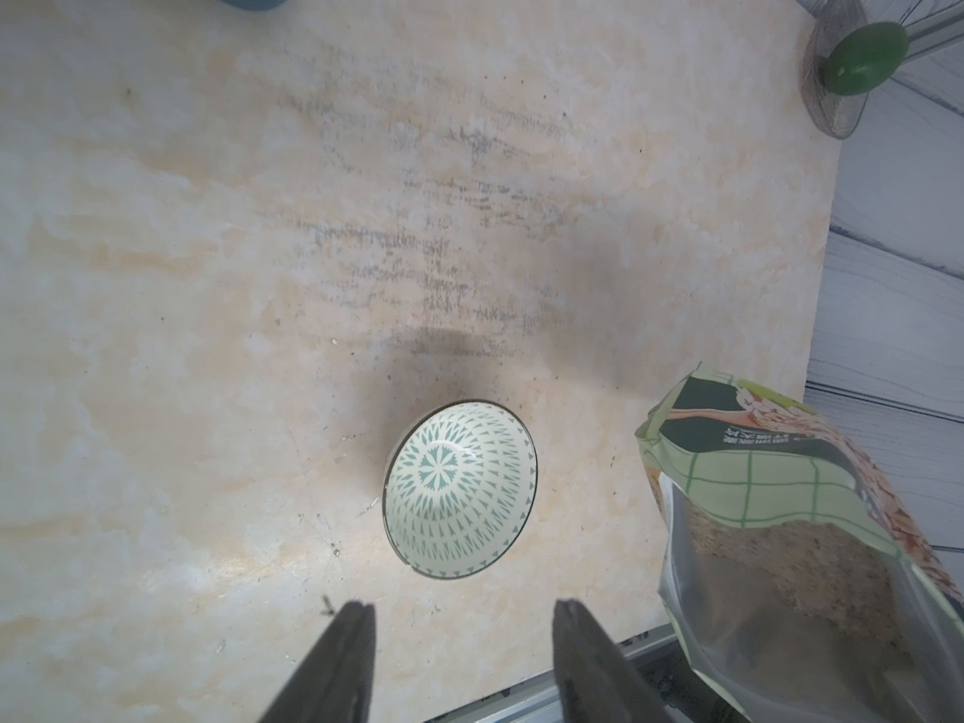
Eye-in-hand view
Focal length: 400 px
(1) how far sideways is the patterned dish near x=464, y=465 from the tool tip
Use metres. Use a full sentence.
Solution: The arm's lateral step to align the jaws with the patterned dish is 0.011 metres to the right.
(2) Find the distance between the patterned dish and the camera. Use metres. Use a full sentence.
Solution: From the look of it, the patterned dish is 0.323 metres from the camera.
